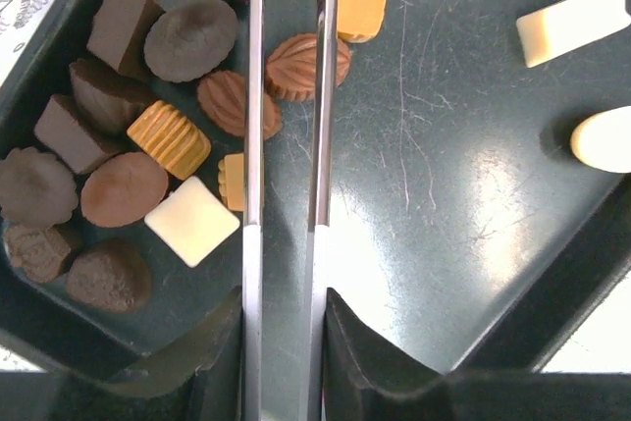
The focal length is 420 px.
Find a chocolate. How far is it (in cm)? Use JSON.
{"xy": [33, 185], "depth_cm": 15.5}
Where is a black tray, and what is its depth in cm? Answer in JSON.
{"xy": [493, 235], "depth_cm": 19.5}
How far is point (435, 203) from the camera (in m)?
0.190
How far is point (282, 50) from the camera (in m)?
0.162
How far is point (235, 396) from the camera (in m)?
0.109
